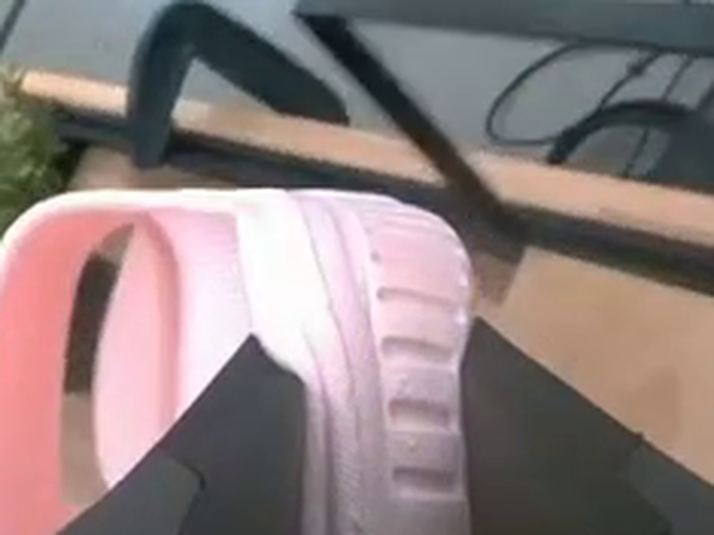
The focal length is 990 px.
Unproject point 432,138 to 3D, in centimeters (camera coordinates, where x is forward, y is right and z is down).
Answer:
(30.1, 2.3, -4.0)

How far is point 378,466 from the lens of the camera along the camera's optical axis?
91 mm

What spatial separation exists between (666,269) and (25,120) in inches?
10.34

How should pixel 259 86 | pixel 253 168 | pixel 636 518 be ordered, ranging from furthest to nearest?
1. pixel 259 86
2. pixel 253 168
3. pixel 636 518

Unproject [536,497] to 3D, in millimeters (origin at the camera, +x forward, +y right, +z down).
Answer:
(74, 13, 16)

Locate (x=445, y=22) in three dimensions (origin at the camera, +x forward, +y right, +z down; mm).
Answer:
(206, 18, -52)

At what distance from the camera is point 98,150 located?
60.5 centimetres

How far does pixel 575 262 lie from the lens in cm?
32.9

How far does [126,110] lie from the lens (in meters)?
0.533

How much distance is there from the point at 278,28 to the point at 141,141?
146.3cm

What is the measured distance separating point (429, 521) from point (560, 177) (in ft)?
1.002

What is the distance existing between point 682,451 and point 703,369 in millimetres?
24

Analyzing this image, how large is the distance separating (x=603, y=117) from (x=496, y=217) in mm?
1098

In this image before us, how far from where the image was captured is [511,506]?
79mm

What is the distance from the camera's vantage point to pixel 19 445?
18.7 centimetres

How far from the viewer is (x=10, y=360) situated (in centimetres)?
18.5

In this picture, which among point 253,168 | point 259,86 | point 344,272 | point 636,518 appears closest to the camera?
point 636,518

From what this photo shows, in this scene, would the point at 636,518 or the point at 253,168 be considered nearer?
the point at 636,518

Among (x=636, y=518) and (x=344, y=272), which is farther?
(x=344, y=272)

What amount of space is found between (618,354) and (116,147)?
355 mm

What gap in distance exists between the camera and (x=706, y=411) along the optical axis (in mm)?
290

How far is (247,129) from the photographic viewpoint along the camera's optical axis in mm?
504
